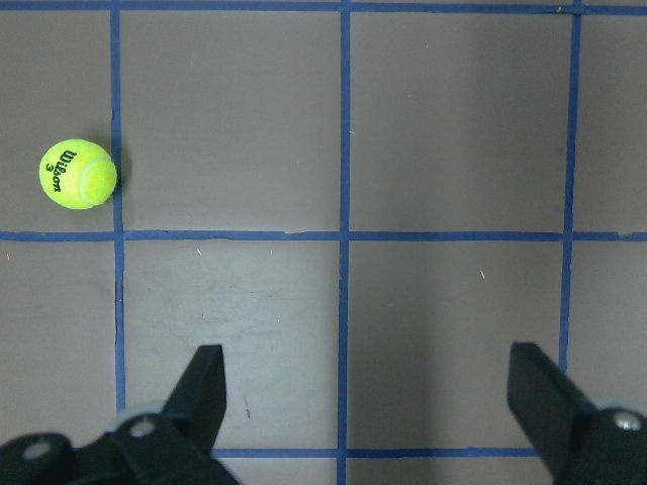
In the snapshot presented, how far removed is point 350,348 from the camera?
50.9cm

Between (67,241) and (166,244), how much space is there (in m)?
0.10

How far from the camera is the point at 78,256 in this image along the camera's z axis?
1.642 feet

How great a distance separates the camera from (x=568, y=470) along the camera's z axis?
80 millimetres

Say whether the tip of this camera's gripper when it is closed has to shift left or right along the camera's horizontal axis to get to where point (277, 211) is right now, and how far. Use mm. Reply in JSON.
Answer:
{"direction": "left", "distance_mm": 69}

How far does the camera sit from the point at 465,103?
0.50 m

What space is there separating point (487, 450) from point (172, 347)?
36.1 centimetres

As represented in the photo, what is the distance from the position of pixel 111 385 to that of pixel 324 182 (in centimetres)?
31.6

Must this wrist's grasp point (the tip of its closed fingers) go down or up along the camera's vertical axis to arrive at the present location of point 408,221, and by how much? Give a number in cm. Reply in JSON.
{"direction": "up", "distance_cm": 5.9}

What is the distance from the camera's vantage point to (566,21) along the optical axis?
1.623ft

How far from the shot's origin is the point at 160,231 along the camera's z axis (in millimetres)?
500

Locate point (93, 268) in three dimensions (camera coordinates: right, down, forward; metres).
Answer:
(-0.253, 0.029, 0.501)

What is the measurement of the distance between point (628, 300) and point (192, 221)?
0.48 meters

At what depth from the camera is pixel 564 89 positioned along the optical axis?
499 millimetres

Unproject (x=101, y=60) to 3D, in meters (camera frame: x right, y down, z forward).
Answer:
(-0.239, -0.188, 0.490)

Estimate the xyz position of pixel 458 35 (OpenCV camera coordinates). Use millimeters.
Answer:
(132, -214, 494)

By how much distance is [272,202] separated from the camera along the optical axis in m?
0.50

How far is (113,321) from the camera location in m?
0.51

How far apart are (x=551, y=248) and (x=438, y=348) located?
162 mm

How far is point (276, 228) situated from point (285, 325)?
0.10 metres

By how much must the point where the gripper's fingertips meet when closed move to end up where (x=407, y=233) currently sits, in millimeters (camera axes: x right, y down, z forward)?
(70, -46, 345)

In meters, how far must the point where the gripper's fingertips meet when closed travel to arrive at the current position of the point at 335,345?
0.36
